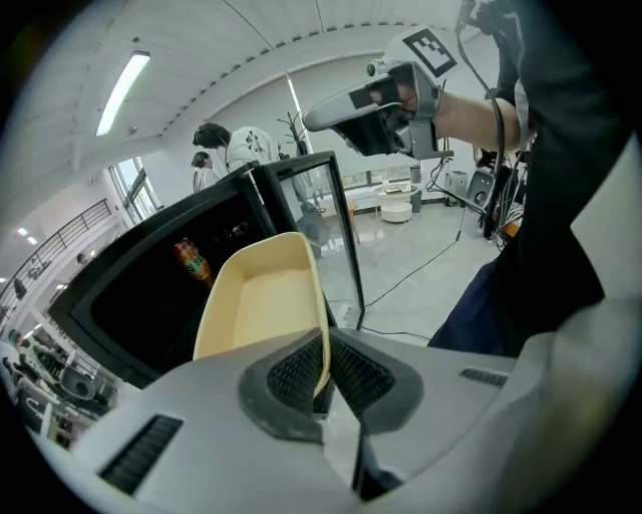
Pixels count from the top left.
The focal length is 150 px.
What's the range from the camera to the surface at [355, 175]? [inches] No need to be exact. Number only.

94

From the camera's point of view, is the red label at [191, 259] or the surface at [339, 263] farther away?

surface at [339, 263]

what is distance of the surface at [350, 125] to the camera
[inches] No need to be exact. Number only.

6

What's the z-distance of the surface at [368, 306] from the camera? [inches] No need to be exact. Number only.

44

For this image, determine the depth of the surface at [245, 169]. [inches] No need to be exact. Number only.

9

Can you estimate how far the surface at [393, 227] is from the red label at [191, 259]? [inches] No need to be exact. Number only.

82

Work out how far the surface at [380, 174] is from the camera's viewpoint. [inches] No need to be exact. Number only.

92

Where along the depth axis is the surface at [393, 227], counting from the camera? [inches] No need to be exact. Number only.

75

